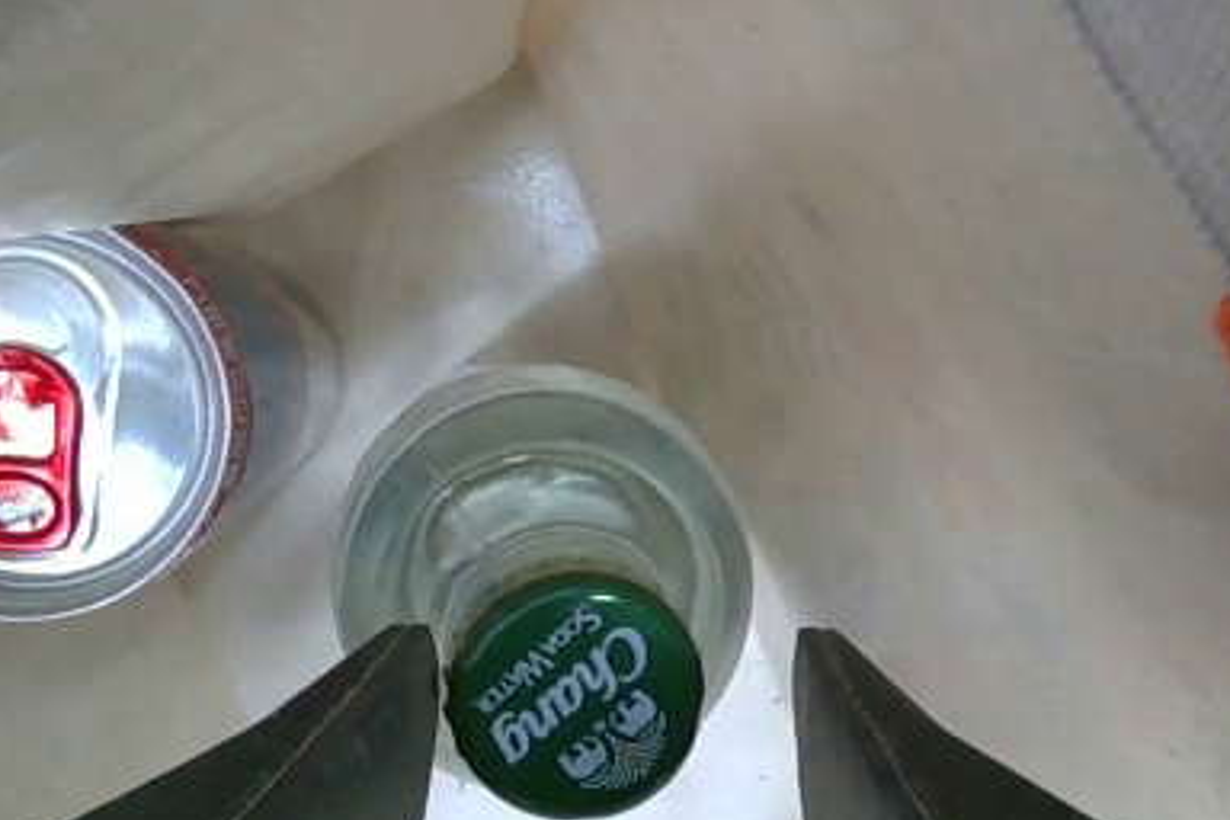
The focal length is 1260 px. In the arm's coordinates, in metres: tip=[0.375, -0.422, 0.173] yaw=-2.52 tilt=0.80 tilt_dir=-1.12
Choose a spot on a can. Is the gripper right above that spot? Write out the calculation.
Can: pixel (27, 418)
Going straight down, the gripper lands at: (611, 653)
Offset right in the image ≈ -0.069 m
Offset up in the image ≈ 0.029 m
Image right, in the arm's axes = (cos(yaw), sin(yaw)) = (cos(-2.52), sin(-2.52)) = (-0.813, -0.582)
Image up, in the arm's axes = (-sin(yaw), cos(yaw)) = (0.582, -0.813)
Move = offset right × image right + offset up × image up = -0.069 × (-0.813, -0.582) + 0.029 × (0.582, -0.813) = (0.073, 0.017) m
Goal = tip + move = (0.375, -0.422) + (0.073, 0.017) = (0.448, -0.405) m
Length of the move = √(0.073² + 0.017²) = 0.075 m
Lined up (within 0.02 m)? 0.075 ≥ 0.02, so no
